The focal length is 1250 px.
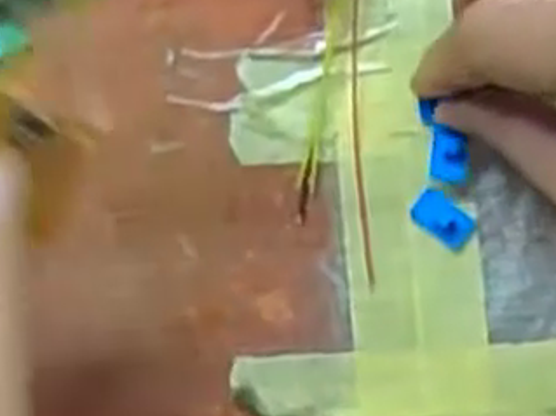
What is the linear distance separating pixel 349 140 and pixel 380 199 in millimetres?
18

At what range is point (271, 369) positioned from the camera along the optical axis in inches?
12.83

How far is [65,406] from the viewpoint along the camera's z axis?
0.32 meters

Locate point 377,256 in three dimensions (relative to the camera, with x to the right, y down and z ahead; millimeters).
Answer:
(26, 13, 326)

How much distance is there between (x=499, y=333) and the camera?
322mm

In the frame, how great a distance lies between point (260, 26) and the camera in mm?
340

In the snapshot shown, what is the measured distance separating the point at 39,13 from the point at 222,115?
60mm

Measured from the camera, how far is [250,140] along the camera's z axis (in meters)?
0.33

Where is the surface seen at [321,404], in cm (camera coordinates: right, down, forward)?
(1.1, 5.1, 32.4)

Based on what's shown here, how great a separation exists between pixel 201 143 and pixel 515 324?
0.311ft

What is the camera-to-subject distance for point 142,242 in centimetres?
33.1

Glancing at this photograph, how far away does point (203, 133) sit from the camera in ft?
1.10

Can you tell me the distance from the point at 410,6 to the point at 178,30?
2.49 inches

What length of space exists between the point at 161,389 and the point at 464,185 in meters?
0.10

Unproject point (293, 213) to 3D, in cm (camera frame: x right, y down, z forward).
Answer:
(0.4, 0.1, 33.1)

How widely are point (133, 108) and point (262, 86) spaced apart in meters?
0.04

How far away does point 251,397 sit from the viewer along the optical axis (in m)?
0.33

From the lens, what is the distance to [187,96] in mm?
336
